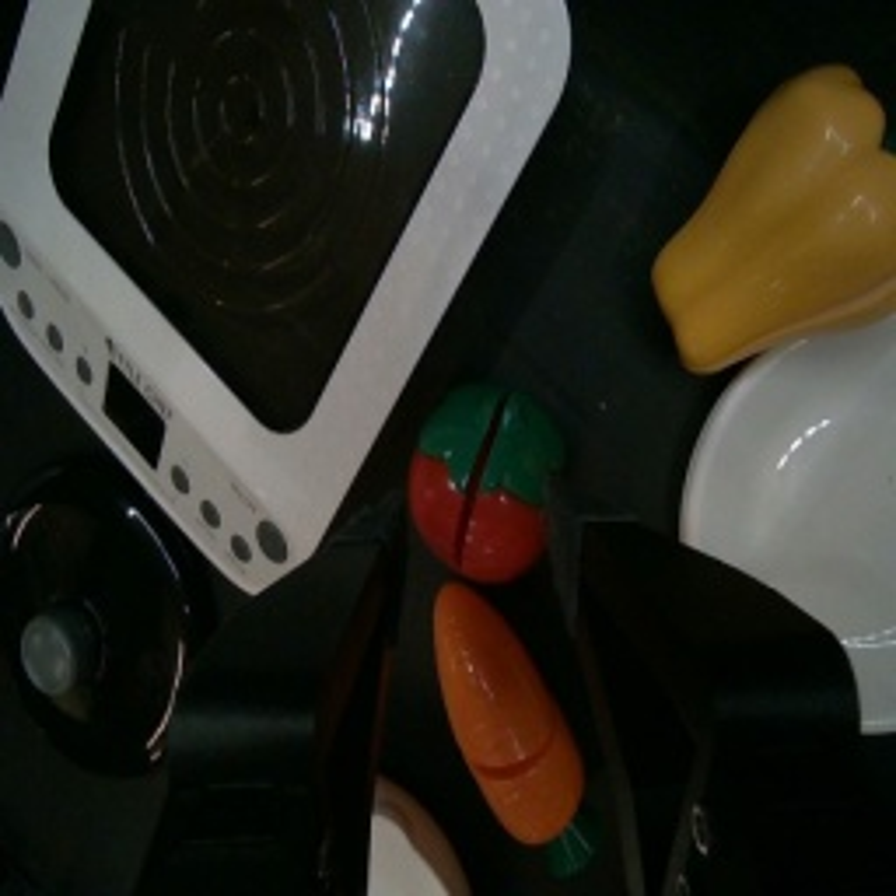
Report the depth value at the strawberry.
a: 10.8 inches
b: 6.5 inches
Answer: b
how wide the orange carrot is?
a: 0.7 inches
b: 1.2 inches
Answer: b
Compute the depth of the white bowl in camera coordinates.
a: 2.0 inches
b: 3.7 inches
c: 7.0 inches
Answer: c
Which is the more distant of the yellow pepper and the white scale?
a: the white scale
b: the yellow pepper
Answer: a
